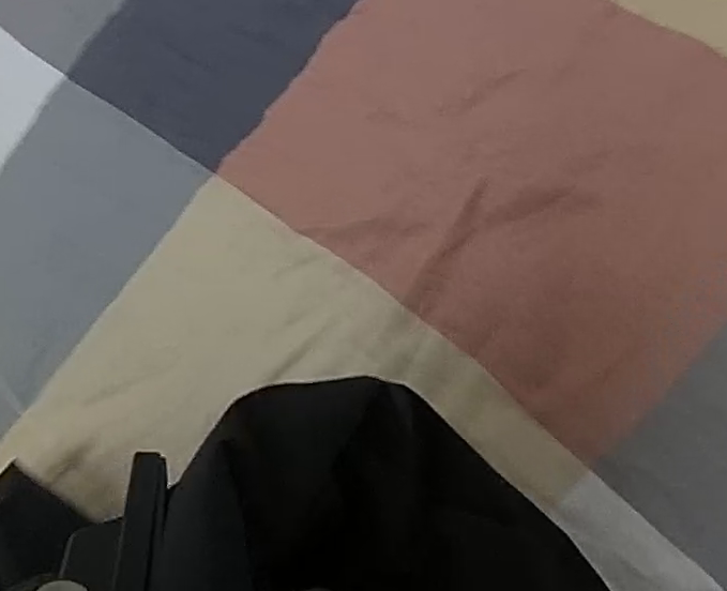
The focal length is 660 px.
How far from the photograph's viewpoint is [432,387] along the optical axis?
0.275 m

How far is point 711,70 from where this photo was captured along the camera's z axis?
25.1 centimetres

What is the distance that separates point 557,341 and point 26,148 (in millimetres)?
366

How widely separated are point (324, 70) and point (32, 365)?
247mm

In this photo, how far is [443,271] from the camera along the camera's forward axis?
0.924 feet

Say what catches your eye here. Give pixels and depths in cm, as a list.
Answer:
- checked quilt (515, 115): 28.3 cm

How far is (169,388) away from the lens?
0.324 m

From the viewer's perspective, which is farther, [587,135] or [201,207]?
[201,207]

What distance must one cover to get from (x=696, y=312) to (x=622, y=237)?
4.3 cm

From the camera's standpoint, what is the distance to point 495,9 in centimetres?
29.5

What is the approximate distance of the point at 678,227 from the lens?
0.809ft

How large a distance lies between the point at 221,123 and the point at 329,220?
0.299ft

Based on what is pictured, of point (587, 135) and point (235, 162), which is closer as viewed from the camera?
point (587, 135)

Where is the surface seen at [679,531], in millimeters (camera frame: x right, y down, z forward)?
(128, 87, 224)

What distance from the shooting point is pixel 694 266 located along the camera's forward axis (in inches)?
9.50

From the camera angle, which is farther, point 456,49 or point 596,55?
point 456,49

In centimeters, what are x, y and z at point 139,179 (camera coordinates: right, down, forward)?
(-12.7, -6.8, 36.0)

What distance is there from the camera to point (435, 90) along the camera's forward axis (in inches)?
11.79
